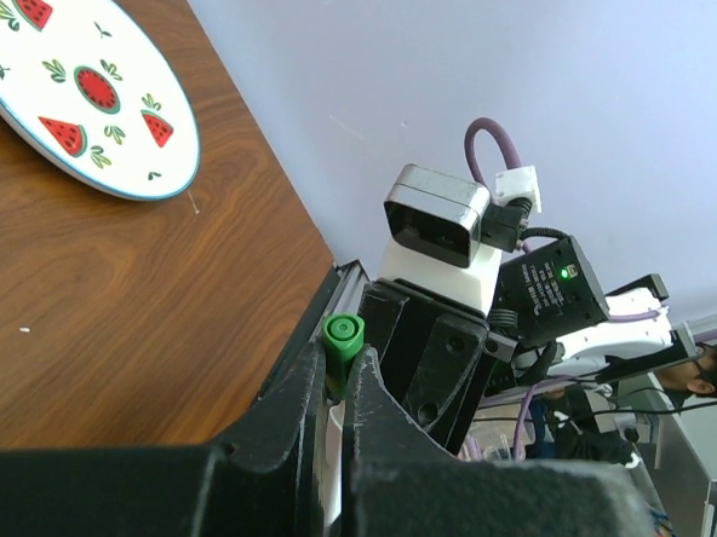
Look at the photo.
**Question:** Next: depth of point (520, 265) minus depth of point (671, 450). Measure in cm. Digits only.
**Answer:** -44

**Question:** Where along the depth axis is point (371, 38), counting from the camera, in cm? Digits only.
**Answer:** 64

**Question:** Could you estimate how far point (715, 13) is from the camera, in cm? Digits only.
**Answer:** 54

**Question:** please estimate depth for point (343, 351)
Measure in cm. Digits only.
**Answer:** 13

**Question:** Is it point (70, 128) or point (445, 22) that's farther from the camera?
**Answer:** point (445, 22)

